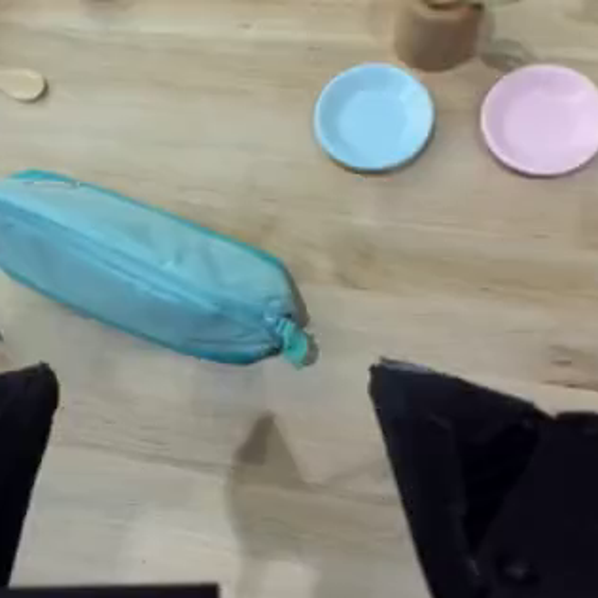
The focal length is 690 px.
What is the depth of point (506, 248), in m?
0.45
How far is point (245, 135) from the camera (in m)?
0.50
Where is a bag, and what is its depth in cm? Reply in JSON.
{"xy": [173, 282], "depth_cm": 38.9}
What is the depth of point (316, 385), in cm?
45.5
